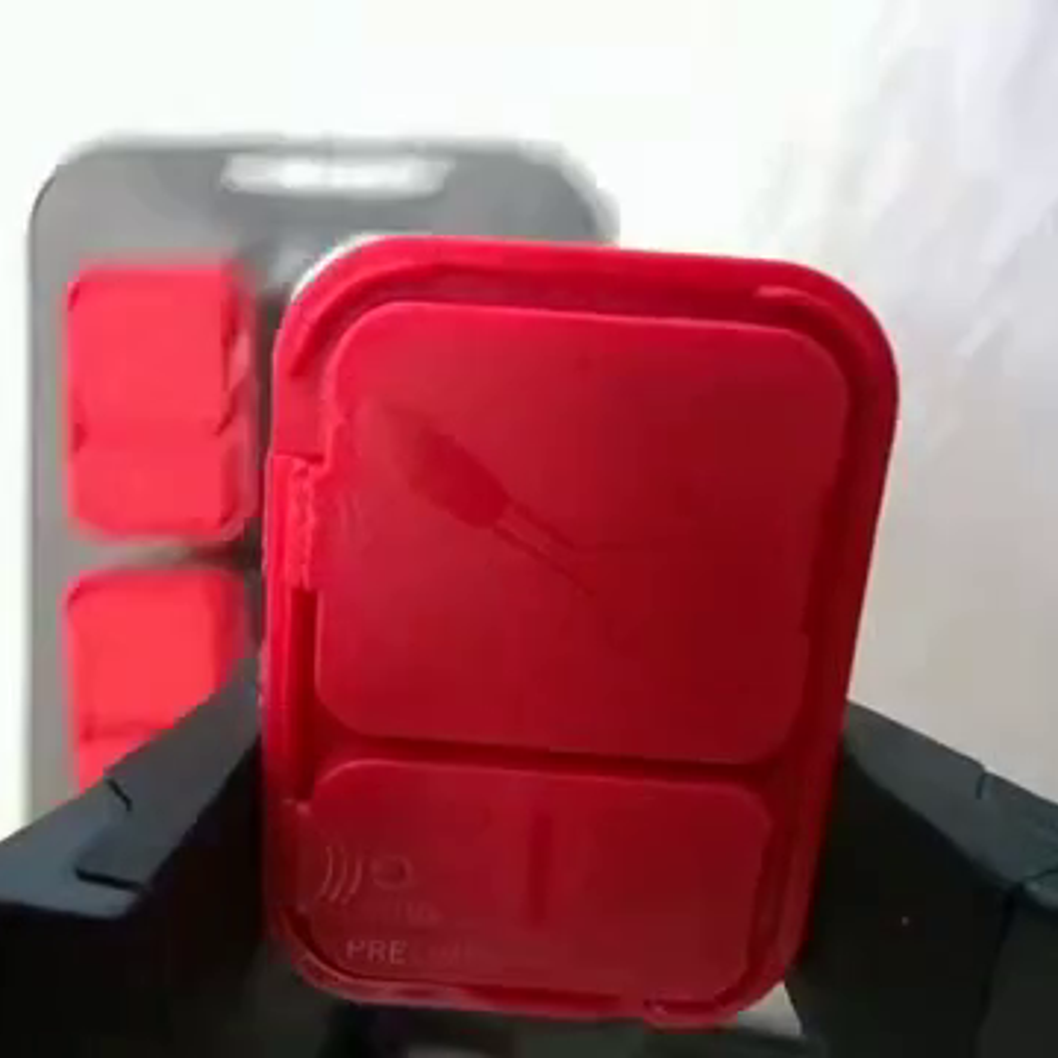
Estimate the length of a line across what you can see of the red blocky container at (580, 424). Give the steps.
Real size ≈ 4.6 cm
Edge pixels: (270, 607), (850, 654)
Size in the image = √((850 − 270)² + (654 − 607)²) = 582 px
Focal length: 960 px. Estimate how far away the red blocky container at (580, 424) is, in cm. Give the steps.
Depth = focal length × real size / size in the image = 960 × 4.6 / 582 = 7.6 cm
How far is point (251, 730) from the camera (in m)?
0.085
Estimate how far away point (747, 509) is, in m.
0.072
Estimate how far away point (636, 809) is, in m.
0.077
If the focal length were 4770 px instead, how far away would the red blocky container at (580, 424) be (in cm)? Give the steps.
Depth = focal length × real size / size in the image = 4770 × 4.6 / 582 = 37.7 cm
